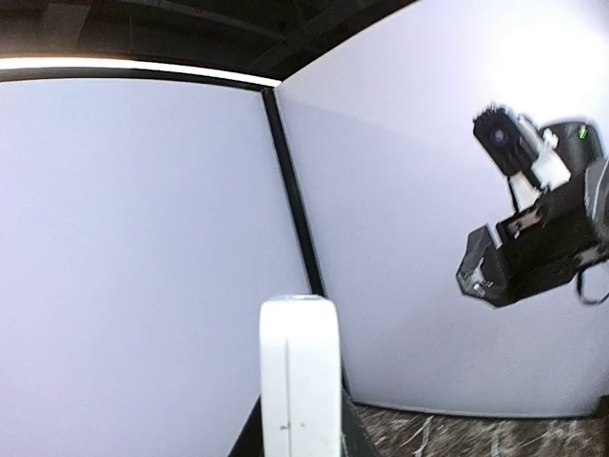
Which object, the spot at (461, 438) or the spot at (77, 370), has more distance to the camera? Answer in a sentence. The spot at (461, 438) is further.
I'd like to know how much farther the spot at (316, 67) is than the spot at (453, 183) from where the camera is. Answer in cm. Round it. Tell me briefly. 18 centimetres behind.
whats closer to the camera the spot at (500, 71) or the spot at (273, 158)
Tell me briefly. The spot at (500, 71), I think.
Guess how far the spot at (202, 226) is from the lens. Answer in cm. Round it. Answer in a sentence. I'd estimate 71 centimetres.
